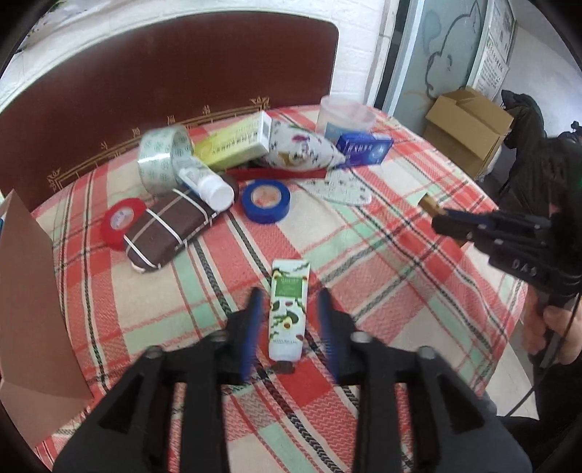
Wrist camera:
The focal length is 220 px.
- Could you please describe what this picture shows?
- A dark gripper reaches over a table with a checked, patterned cloth, where a green and white patterned bottle lies in front of a cluster of assorted items, and another dark device is held by a hand at the right.
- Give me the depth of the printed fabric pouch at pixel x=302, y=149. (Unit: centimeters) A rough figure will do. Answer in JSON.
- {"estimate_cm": 23}
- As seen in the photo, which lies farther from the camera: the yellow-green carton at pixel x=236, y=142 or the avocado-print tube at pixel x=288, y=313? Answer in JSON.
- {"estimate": "yellow-green carton"}
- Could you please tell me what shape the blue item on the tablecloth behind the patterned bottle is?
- It is round, like a ring.
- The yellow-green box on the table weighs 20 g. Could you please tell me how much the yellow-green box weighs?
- 20 g
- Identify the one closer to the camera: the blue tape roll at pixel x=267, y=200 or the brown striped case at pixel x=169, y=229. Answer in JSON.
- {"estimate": "brown striped case"}
